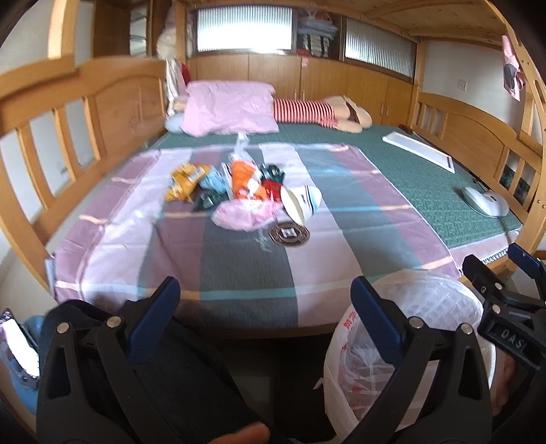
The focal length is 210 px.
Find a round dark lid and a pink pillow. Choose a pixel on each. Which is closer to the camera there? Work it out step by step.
Round dark lid: at (289, 234), depth ≈ 42.0 cm
Pink pillow: at (229, 106), depth ≈ 96.0 cm
Depths: 42.0 < 96.0
Closer: round dark lid
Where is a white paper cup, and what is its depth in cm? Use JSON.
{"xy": [300, 203], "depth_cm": 43.0}
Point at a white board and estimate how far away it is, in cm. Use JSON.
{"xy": [420, 150], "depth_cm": 98.8}
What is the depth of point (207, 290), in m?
0.32
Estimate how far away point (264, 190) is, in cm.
42.0
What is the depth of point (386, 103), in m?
1.36
